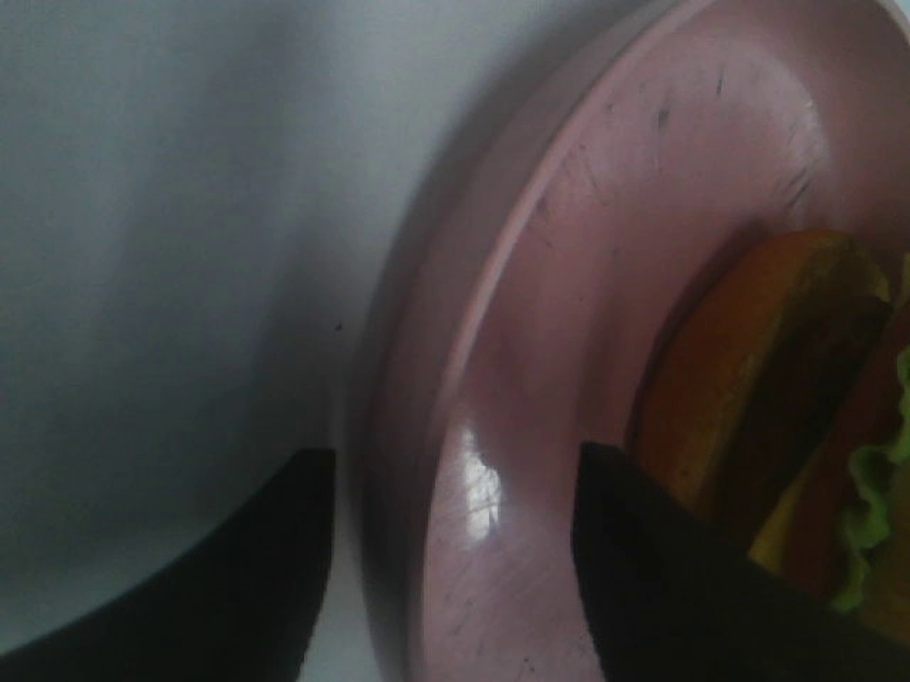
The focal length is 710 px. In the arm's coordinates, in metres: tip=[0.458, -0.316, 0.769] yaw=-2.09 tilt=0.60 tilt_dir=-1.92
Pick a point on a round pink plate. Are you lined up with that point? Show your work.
Round pink plate: at (484, 357)
Spot straight below the gripper: (429, 477)
Gap right in the picture ≈ 0.011 m
Gap up in the picture ≈ 0.021 m
Picture right, in the arm's axes = (cos(yaw), sin(yaw)) = (cos(-2.09), sin(-2.09)) = (-0.496, -0.868)
Picture up, in the arm's axes = (-sin(yaw), cos(yaw)) = (0.868, -0.496)
Move = gap right * picture right + gap up * picture up = 0.011 * (-0.496, -0.868) + 0.021 * (0.868, -0.496) = (0.013, -0.020) m
New position = tip + move = (0.458, -0.316) + (0.013, -0.020) = (0.471, -0.336) m
Distance to move = sqrt(0.013^2 + (-0.020)^2) = 0.024 m
Lined up (within 0.02 m)? 0.024 >= 0.02, so no
